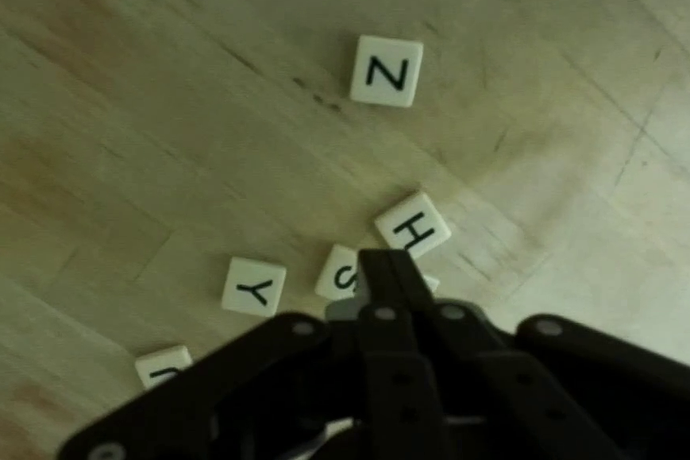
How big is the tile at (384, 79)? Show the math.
True span ≈ 1.8 cm
Endpoints: (382, 104), (390, 39)
Span in pixels = √((390 - 382)² + (104 - 39)²) = 65 px
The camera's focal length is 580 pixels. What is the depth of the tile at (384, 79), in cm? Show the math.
Depth = focal length × true span / span in pixels = 580 × 1.8 / 65 = 16.1 cm
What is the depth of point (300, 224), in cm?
19.1
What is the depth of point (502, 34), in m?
0.173
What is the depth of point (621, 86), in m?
0.180
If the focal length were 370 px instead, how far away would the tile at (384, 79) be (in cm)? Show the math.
Depth = focal length × true span / span in pixels = 370 × 1.8 / 65 = 10.2 cm
